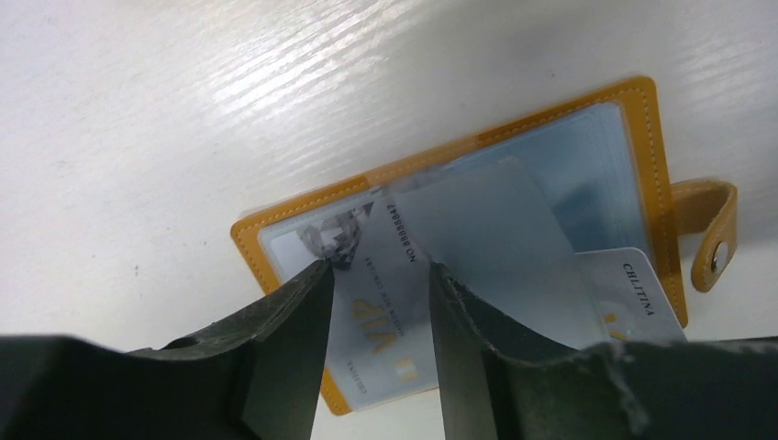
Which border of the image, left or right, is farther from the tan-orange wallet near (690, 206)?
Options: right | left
left
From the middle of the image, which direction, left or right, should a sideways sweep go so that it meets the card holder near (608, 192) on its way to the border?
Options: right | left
right
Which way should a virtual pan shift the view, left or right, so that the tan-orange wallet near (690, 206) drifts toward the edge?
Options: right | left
left
